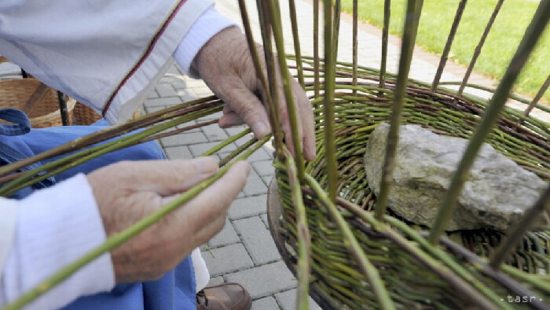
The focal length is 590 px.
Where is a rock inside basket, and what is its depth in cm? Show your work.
Pixel: (435, 173)
Opposite edges: (364, 156), (547, 215)
Size in pixels = √((547 − 364)² + (215 − 156)²) = 192 px
Actual size ≈ 24.0 cm
Depth = focal length × actual size ÷ size in pixels = 590 × 24.0 ÷ 192 = 73.8 cm
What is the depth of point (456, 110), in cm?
84.4
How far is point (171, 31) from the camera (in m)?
0.80
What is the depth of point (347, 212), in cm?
55.1
